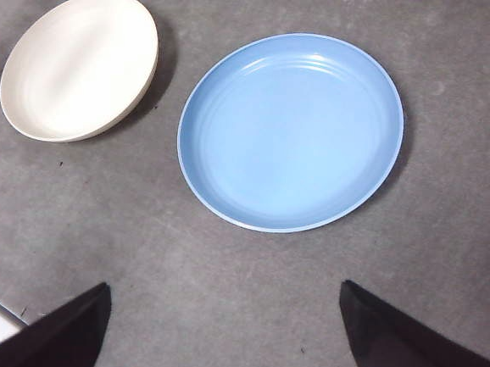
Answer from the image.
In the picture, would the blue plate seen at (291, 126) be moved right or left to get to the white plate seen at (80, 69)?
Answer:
left
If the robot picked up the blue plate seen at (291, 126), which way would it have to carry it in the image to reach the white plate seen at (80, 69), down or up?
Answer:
up
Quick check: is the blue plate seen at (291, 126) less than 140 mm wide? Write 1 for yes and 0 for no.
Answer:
0
